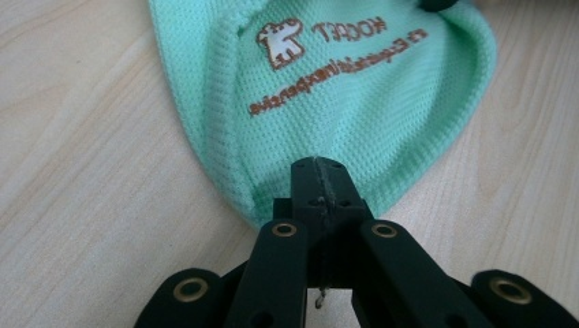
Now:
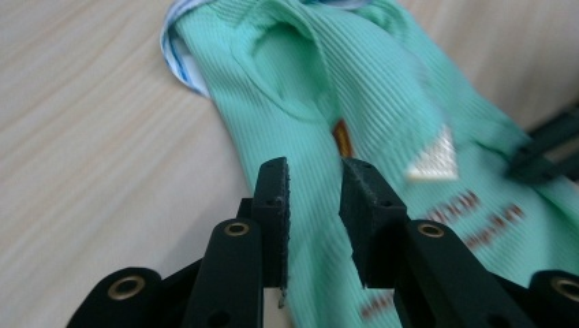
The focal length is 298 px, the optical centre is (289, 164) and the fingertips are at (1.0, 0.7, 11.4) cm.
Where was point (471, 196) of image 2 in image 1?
[379, 21]
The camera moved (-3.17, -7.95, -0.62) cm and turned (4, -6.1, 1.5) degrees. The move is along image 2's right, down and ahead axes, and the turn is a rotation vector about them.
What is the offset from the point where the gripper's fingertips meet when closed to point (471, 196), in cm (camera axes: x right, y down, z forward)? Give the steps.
Same point in image 1: (379, 21)
Lens distortion: small
Corrected for the turn = (379, 21) rotated by (-4, 6.1, -1.5) degrees = (408, 38)
Parallax in y = 38 − 196 = -158 px
Pixels from centre = 38 − 164 = -126 px
Depth = (focal length × move down − pixels from centre × move ahead) / parallax = (298 × (-7.95) − (-126) × (-0.62)) / (-158) = (-2369.1 − 78.12) / (-158) = -2447.22 / (-158) = 15.5 cm
Right of the camera = (x − centre x) × depth / focal length = (471 − 289) × 15.5 / 298 = 9.5 cm
Down from the camera = (y − centre y) × depth / focal length = (196 − 164) × 15.5 / 298 = 1.7 cm
Offset = (right, down, depth) − fingertips = (9.5, 1.7, 15.5) − (1.0, 0.7, 11.4) = (8.5, 1.0, 4.1) cm
Between the fingers? no
